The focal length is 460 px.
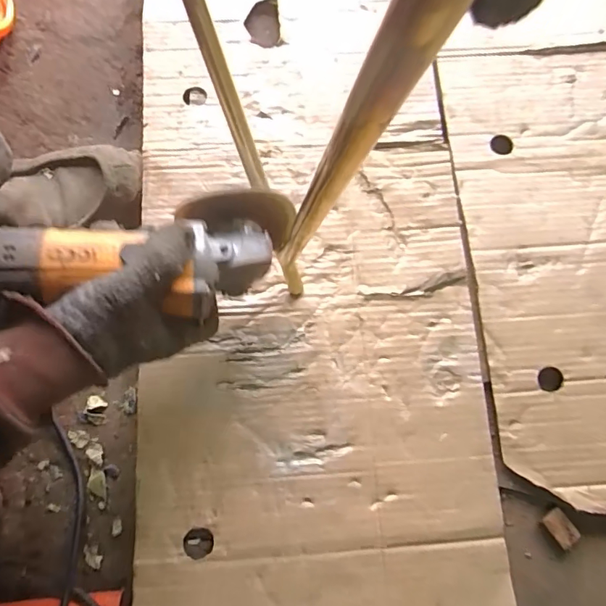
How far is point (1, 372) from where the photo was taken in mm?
278

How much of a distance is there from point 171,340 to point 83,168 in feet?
0.81

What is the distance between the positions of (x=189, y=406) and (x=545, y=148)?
0.47 meters

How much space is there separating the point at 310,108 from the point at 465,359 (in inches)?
12.67

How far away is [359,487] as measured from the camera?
0.43 m

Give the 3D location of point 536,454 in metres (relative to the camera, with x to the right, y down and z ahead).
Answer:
(0.220, 0.143, 0.434)

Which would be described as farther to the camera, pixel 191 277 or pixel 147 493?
pixel 147 493

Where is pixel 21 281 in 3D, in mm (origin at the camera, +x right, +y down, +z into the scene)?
(-190, -14, 311)

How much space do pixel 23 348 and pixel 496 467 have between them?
407 mm

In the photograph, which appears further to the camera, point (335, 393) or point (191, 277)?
point (335, 393)

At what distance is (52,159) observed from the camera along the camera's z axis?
1.591 feet

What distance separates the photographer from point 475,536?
0.42 meters

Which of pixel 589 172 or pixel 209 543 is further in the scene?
pixel 589 172

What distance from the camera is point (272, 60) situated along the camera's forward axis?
533 millimetres

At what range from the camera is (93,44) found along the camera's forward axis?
0.59 metres

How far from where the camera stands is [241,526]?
411 millimetres

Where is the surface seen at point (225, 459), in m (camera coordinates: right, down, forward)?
(-0.072, 0.145, 0.428)

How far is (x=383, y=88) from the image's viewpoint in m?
0.12

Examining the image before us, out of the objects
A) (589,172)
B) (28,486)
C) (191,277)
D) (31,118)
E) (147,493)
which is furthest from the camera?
(31,118)

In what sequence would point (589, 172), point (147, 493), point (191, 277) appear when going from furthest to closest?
point (589, 172) → point (147, 493) → point (191, 277)

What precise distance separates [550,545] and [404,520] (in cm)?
14.0

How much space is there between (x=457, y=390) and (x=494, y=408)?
0.04 metres

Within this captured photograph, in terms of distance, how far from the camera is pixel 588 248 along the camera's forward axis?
0.48 meters
